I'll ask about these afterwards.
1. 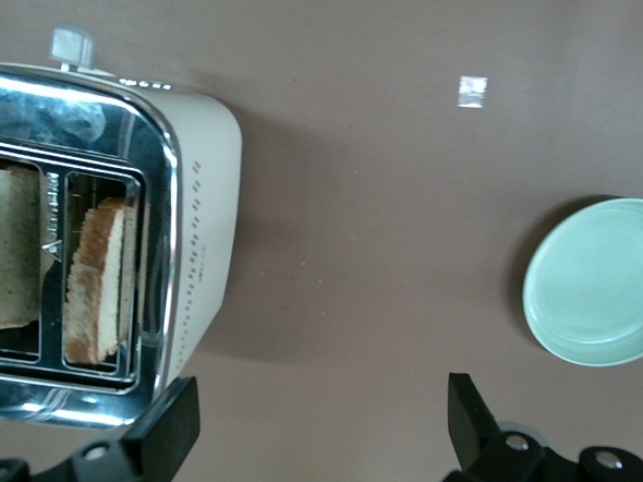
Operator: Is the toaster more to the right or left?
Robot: left
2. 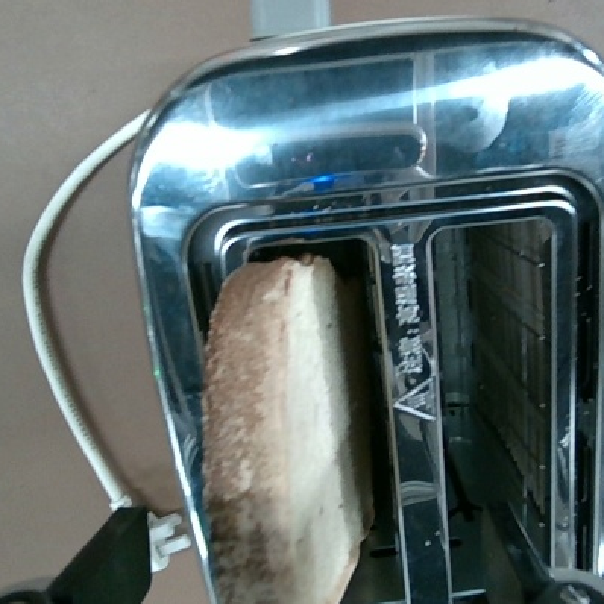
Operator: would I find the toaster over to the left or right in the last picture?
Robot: right
